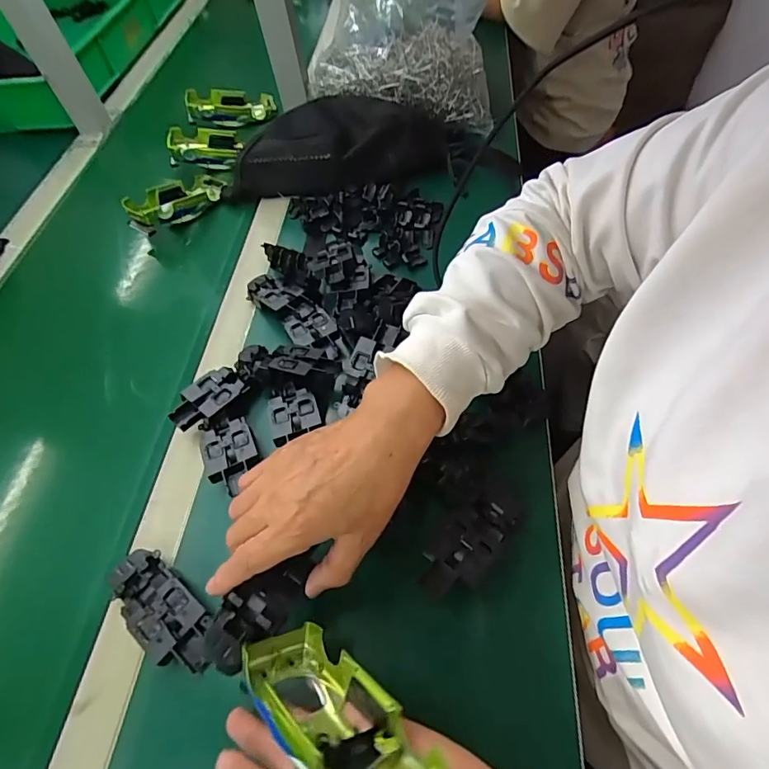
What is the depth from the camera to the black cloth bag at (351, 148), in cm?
61.8
